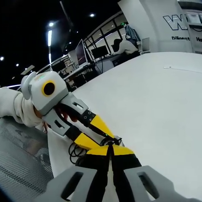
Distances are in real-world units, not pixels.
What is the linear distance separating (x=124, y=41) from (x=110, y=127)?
2189mm

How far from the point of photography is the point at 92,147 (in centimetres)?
12.2

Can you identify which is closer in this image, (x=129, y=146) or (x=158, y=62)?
(x=129, y=146)

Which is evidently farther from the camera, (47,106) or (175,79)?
(175,79)

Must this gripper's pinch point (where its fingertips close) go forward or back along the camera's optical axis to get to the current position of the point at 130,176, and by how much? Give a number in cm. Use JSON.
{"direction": "back", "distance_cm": 8.2}

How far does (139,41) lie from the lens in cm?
184.3

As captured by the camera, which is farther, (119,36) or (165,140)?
(119,36)

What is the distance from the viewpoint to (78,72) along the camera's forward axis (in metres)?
0.748

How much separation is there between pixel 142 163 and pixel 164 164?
3.5 centimetres

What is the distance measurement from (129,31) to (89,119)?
255.9 centimetres

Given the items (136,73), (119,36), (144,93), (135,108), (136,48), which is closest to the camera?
(135,108)

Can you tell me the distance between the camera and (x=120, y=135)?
0.532ft

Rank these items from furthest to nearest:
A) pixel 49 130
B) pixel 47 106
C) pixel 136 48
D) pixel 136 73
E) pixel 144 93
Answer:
pixel 136 48 > pixel 136 73 > pixel 49 130 > pixel 144 93 > pixel 47 106

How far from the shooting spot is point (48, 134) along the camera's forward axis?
0.916 ft

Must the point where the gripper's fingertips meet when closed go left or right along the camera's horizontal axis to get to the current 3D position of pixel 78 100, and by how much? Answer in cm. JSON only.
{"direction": "left", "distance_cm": 5.8}

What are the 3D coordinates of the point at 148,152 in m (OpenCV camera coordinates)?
(0.073, 0.079, 0.107)

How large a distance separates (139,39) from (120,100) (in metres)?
2.484

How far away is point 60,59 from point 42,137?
17.568 ft

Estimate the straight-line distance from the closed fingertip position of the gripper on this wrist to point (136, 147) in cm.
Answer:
4.6

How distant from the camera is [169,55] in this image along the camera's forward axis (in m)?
0.506

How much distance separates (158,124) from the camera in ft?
0.455

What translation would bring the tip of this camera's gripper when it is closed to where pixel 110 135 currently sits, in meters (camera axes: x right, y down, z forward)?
(0.003, -0.010, 0.014)

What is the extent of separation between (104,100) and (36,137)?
286 millimetres

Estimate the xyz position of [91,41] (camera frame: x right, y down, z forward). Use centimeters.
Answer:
(-59.6, -324.9, 411.4)

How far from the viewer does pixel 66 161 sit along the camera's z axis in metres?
0.152

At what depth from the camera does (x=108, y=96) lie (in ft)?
1.041

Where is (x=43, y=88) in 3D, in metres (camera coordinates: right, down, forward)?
(-0.097, -0.021, 0.126)
